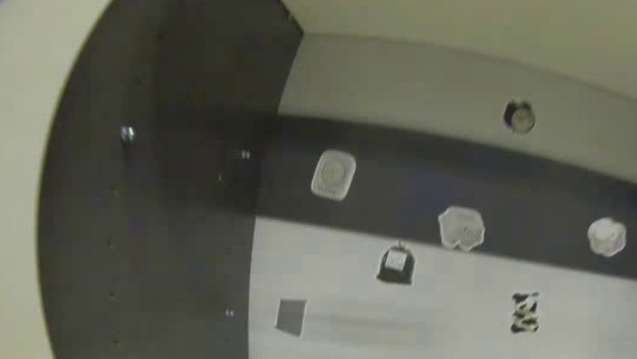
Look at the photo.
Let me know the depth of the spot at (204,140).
289 mm
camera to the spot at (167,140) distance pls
243 mm
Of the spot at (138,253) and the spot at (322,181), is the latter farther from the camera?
Yes
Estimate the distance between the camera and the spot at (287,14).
359 mm
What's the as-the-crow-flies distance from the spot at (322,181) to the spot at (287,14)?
202 mm
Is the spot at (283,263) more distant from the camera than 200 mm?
Yes
